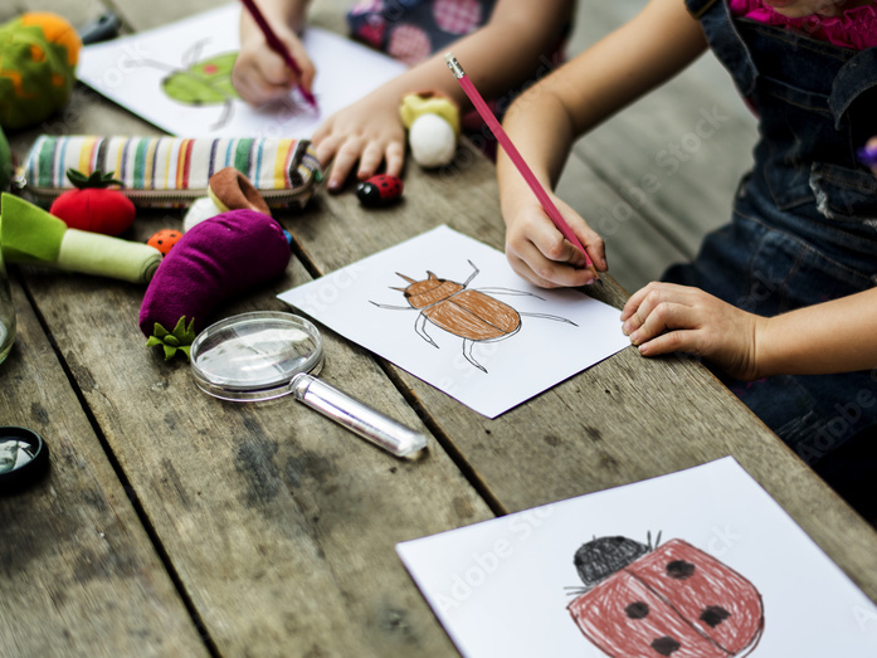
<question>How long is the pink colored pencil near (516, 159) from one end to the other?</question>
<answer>Around 18.2 centimetres long.</answer>
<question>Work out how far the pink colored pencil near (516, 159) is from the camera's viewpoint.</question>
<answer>Its depth is about 90.4 centimetres.</answer>
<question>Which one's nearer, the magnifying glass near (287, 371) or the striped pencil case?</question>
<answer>The magnifying glass, it seems.</answer>
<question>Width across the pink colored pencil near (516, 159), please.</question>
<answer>The pink colored pencil near (516, 159): about 0.6 centimetres.</answer>
